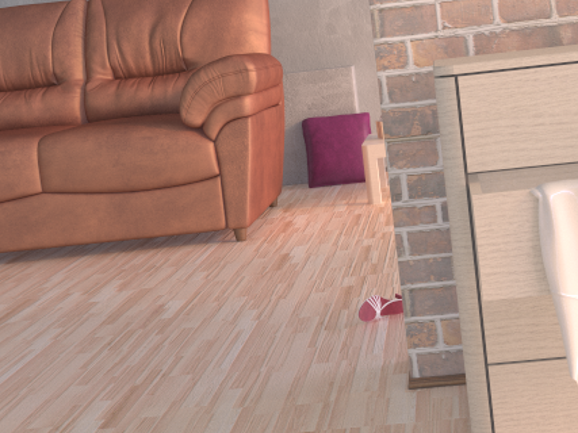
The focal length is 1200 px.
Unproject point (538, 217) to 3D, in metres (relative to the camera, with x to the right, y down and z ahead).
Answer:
(0.32, 0.00, 1.54)

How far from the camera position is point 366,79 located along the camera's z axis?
230 inches

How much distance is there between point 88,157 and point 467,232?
8.76 ft

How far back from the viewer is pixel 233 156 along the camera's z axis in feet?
13.8

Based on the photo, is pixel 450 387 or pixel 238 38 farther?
pixel 238 38

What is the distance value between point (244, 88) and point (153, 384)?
180 centimetres

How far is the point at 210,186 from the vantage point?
4224 mm

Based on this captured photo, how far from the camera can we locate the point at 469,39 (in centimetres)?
216

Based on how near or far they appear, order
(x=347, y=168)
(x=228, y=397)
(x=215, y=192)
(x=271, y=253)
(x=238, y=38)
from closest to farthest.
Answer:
(x=228, y=397)
(x=271, y=253)
(x=215, y=192)
(x=238, y=38)
(x=347, y=168)

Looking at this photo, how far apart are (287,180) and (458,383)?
3.57 metres

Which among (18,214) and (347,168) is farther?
(347,168)

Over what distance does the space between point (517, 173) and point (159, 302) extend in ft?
5.56

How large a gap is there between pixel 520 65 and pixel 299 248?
231 centimetres

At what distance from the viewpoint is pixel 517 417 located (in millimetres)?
1795

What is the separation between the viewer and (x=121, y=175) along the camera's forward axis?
4234 millimetres

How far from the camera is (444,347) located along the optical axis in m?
2.26

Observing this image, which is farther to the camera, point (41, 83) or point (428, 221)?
point (41, 83)

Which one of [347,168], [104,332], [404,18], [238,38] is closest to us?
[404,18]

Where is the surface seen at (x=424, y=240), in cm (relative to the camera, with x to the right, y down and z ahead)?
(25, 4, 223)

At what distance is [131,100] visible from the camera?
4.80 meters

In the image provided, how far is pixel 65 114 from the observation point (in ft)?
15.9

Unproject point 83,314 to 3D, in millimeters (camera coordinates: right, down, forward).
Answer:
(-560, 266, 3345)

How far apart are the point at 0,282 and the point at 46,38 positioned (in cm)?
132
